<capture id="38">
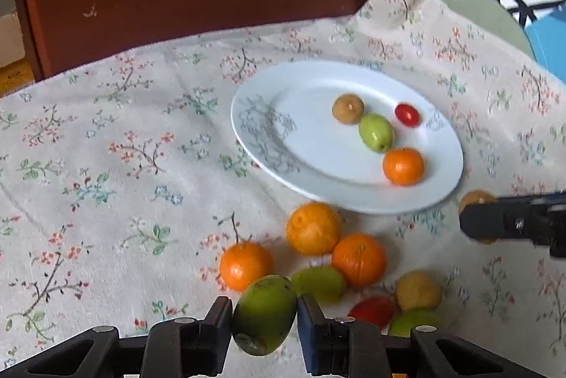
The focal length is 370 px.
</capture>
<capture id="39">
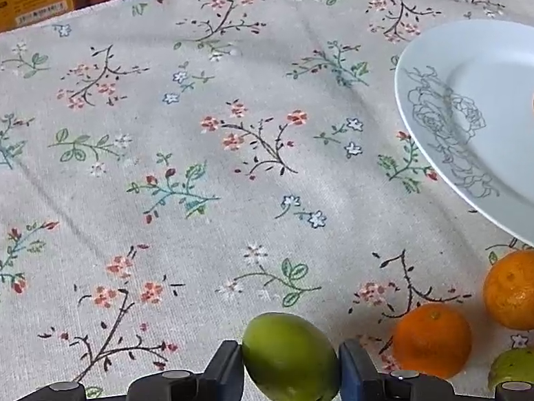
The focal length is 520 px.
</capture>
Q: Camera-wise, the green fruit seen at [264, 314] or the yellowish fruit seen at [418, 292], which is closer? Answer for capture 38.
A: the green fruit
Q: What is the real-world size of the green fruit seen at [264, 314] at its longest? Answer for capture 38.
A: 0.036 meters
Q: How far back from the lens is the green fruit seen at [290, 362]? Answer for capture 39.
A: 0.140 meters
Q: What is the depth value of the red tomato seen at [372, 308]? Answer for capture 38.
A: 0.197 meters
